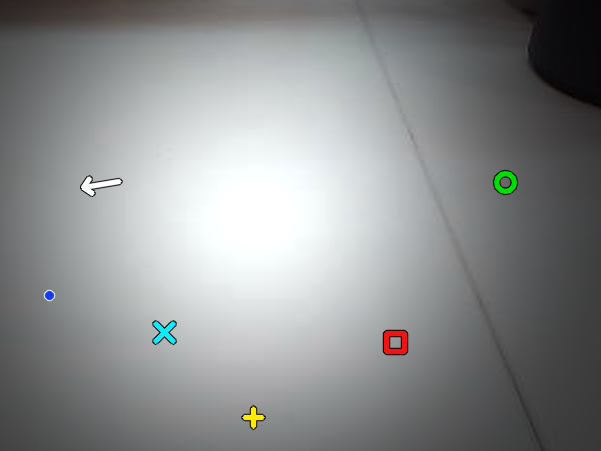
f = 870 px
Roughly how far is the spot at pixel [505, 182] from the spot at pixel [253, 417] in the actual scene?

Straight line: 212 millimetres.

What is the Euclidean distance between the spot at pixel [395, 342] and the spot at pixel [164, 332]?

It comes to 91 millimetres.

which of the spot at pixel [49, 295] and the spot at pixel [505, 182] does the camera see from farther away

Looks like the spot at pixel [505, 182].

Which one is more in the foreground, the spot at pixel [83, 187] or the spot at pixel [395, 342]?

The closer one is the spot at pixel [395, 342].

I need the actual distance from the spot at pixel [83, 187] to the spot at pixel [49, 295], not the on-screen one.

That's roughly 91 millimetres.

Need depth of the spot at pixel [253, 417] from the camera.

The camera is 311 millimetres from the spot at pixel [253, 417].

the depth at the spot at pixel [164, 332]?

Estimated at 348 millimetres.

